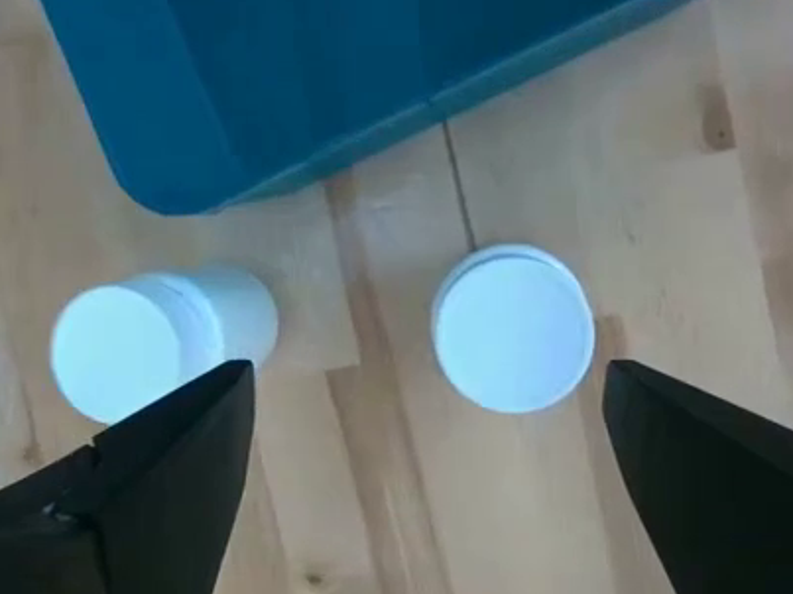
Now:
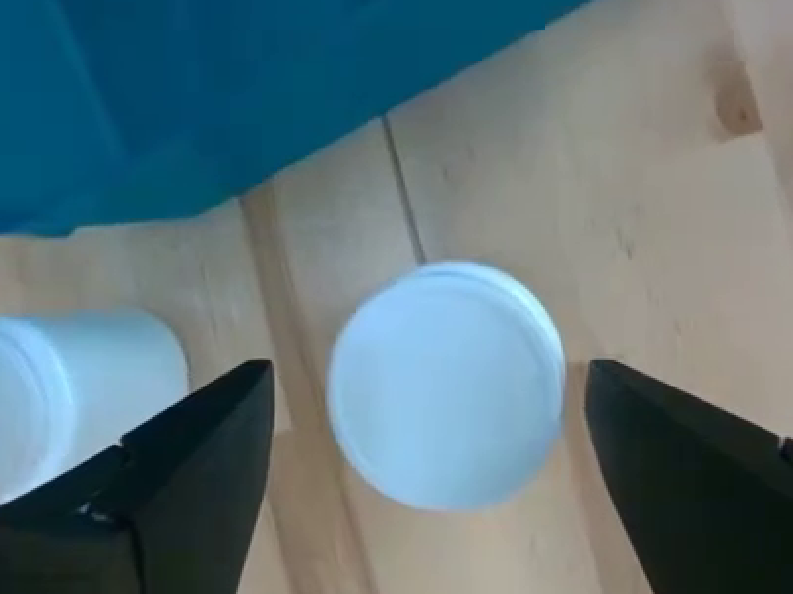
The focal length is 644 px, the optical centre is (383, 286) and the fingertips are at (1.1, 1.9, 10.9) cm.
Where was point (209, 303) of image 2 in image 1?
[296, 264]
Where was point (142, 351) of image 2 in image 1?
[249, 302]
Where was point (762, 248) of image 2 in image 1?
[729, 238]
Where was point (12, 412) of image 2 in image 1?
[192, 344]
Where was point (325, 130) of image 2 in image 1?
[404, 134]
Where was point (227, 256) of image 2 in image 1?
[312, 227]
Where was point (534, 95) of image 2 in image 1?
[564, 111]
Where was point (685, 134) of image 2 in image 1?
[676, 147]
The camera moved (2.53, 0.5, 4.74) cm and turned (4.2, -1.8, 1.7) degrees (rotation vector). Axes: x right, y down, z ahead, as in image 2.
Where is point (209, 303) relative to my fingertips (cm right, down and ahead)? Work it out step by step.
Match in image 1: (296, 264)
Lens distortion: small
Without the rotation = (296, 264) rotated by (-4.2, 1.8, -1.7) degrees = (317, 314)
Shift in x = 317 − 209 = 108 px
Pixels from centre = 317 − 383 = -66 px
Depth = (focal length × move right − pixels from centre × move ahead) / shift = (644 × 2.53 − (-66) × 4.74) / 108 = (1629.32 − (-312.84)) / 108 = 1942.16 / 108 = 18.0 cm
Right of the camera = (x − centre x) × depth / focal length = (209 − 383) × 18.0 / 644 = -4.9 cm
Down from the camera = (y − centre y) × depth / focal length = (303 − 286) × 18.0 / 644 = 0.5 cm
Offset = (right, down, depth) − fingertips = (-4.9, 0.5, 18.0) − (1.1, 1.9, 10.9) = (-6.0, -1.4, 7.1) cm
Is that point where the fingertips would close? no
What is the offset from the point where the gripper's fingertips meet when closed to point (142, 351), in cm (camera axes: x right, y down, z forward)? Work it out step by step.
Match in image 1: (249, 302)
Lens distortion: small
Without the rotation = (249, 302) rotated by (-4.2, 1.8, -1.7) degrees = (271, 353)
Shift in x = 271 − 142 = 129 px
Pixels from centre = 271 − 383 = -112 px
Depth = (focal length × move right − pixels from centre × move ahead) / shift = (644 × 2.53 − (-112) × 4.74) / 129 = (1629.32 − (-530.88)) / 129 = 2160.2 / 129 = 16.7 cm
Right of the camera = (x − centre x) × depth / focal length = (142 − 383) × 16.7 / 644 = -6.2 cm
Down from the camera = (y − centre y) × depth / focal length = (351 − 286) × 16.7 / 644 = 1.7 cm
Offset = (right, down, depth) − fingertips = (-6.2, 1.7, 16.7) − (1.1, 1.9, 10.9) = (-7.3, -0.2, 5.8) cm
Is that point where the fingertips would close? no
